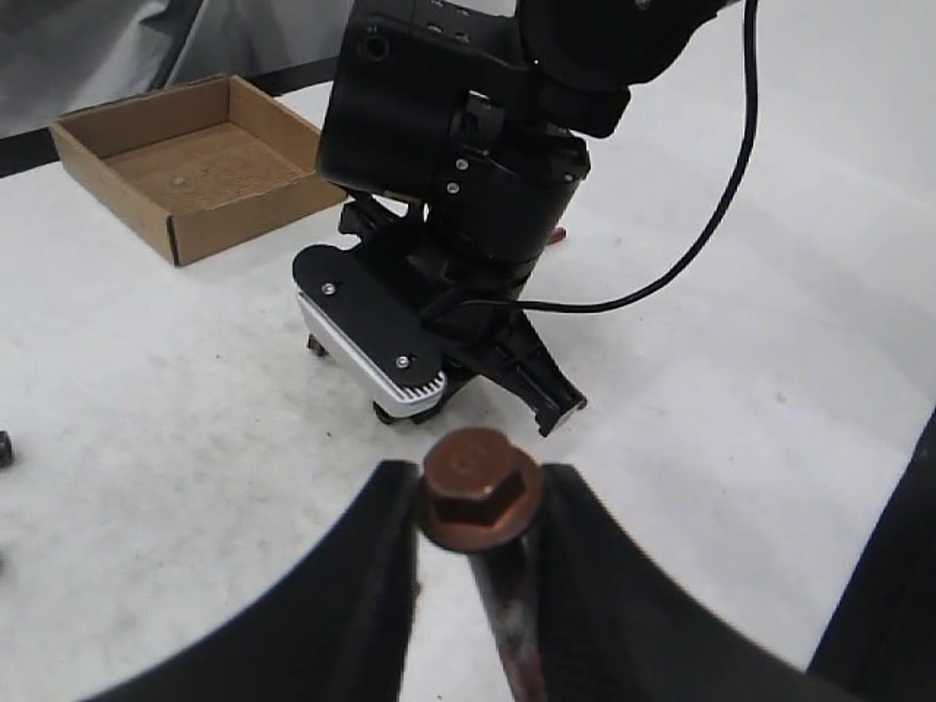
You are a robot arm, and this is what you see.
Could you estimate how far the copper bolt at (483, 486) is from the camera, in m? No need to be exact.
0.10 m
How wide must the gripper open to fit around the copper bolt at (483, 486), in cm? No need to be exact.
2 cm
